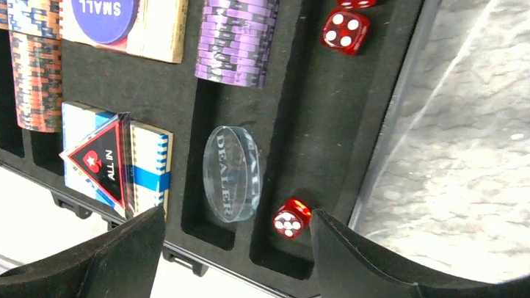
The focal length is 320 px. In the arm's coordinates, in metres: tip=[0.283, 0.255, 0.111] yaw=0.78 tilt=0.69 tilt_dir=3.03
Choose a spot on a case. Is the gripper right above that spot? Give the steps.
Case: pixel (310, 117)
Going straight down, the gripper lands at: (277, 180)
Offset right in the image ~ 0.014 m
Offset up in the image ~ 0.037 m
Image right, in the arm's axes = (cos(yaw), sin(yaw)) = (cos(0.78), sin(0.78)) = (0.711, 0.703)
Image up, in the arm's axes = (-sin(yaw), cos(yaw)) = (-0.703, 0.711)
Move = offset right * image right + offset up * image up = 0.014 * (0.711, 0.703) + 0.037 * (-0.703, 0.711) = (-0.016, 0.036) m
Target = tip + move = (0.283, 0.255) + (-0.016, 0.036) = (0.267, 0.291) m
Distance to move = sqrt((-0.016)**2 + 0.036**2) = 0.039 m
Lined up (within 0.02 m)? 0.039 >= 0.02, so no
